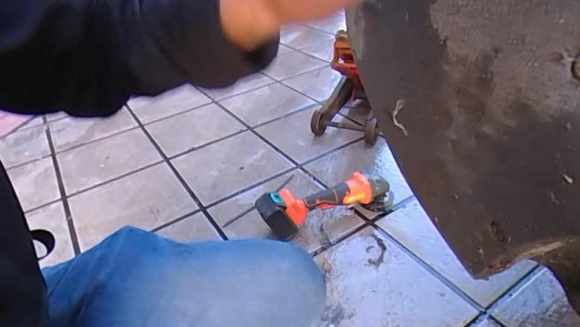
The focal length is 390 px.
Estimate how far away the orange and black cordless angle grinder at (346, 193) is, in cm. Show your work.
Endpoints: (263, 220), (389, 183)
True size ≈ 32.9 cm
Apparent size = √((389 - 263)² + (220 - 183)²) = 131 px
Distance = focal length × true size / apparent size = 390 × 32.9 / 131 = 97.9 cm
